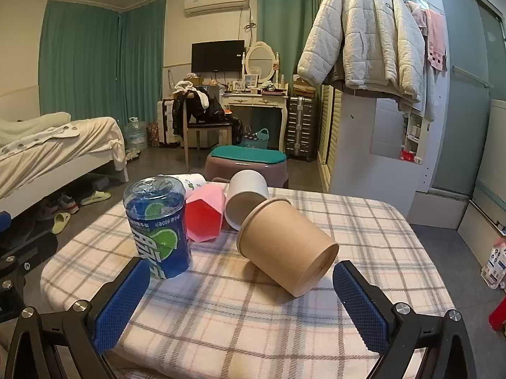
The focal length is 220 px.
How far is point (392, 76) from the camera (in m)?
0.71
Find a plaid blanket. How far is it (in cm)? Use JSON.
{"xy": [217, 327], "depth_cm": 18.7}
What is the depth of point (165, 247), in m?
0.22
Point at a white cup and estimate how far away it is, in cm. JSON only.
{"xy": [247, 190], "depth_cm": 30.9}
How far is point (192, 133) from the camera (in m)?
2.36
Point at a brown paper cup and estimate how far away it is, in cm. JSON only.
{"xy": [281, 240], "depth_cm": 21.2}
